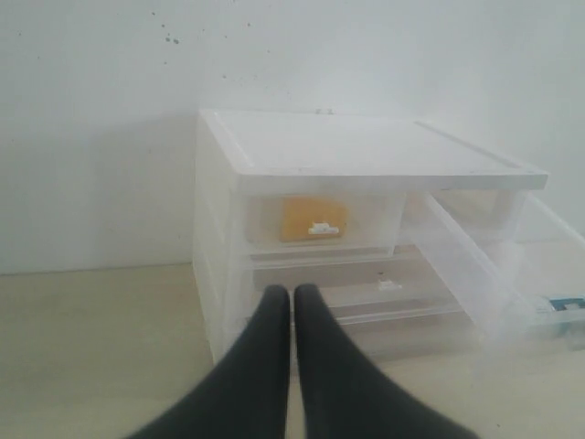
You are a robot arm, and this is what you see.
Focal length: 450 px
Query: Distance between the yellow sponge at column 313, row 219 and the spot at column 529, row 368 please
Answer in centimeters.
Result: 34.3
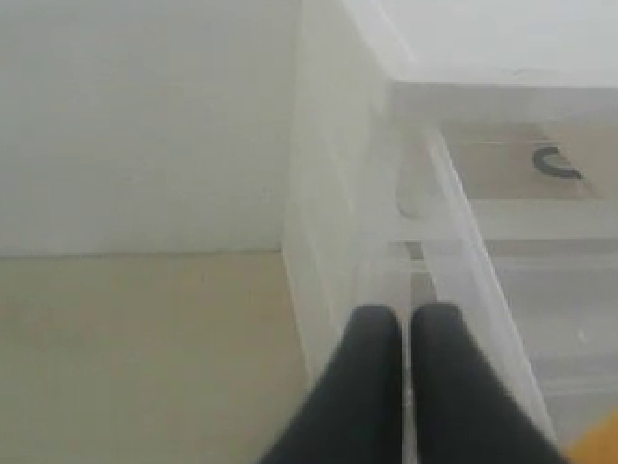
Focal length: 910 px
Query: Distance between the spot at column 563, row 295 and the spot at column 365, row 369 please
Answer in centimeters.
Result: 38.1
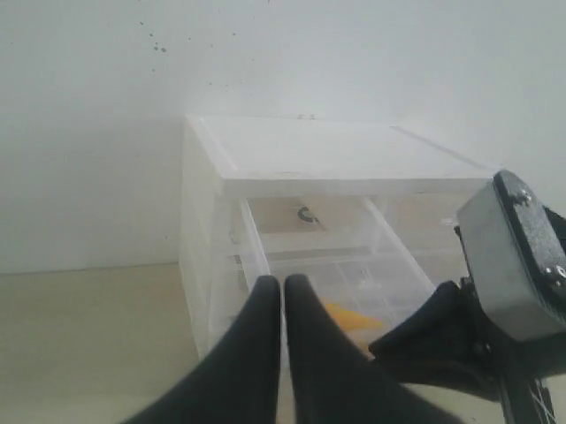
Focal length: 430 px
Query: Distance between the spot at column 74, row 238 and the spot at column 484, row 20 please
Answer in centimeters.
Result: 67.7
